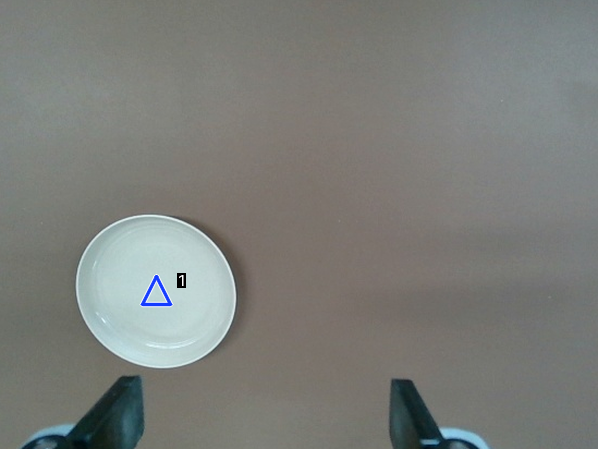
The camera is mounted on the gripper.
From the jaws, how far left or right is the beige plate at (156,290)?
Left: 6.5 inches.
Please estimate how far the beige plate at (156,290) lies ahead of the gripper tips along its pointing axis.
14.6 inches.
